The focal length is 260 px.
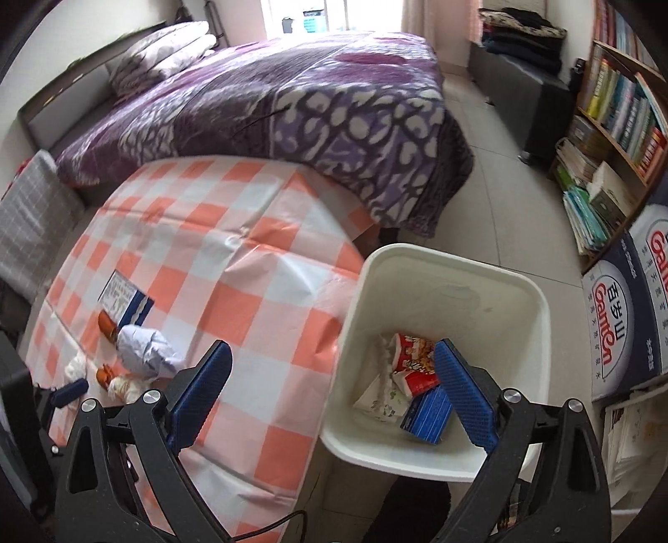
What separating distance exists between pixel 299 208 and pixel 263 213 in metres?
0.047

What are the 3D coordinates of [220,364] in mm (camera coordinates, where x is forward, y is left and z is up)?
(94, 47, -38)

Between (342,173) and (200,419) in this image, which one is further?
(342,173)

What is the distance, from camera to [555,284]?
19.54 inches

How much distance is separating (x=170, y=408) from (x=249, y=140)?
45.4cm

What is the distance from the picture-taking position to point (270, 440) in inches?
6.82

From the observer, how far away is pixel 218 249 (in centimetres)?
28.2

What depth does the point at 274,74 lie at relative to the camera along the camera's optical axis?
434 millimetres

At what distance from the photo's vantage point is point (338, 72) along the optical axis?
399mm

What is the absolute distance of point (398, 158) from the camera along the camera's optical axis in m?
0.336

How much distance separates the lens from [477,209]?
0.646 metres

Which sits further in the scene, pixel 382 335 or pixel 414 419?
pixel 382 335

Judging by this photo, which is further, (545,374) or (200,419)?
(545,374)

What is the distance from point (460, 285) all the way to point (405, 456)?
20.8 centimetres

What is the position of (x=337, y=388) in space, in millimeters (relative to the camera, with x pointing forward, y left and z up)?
(195, -3, -95)

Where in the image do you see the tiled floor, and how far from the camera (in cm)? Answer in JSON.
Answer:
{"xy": [505, 200], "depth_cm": 66.3}

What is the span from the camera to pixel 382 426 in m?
0.375

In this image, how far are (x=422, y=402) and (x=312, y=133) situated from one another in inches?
18.74
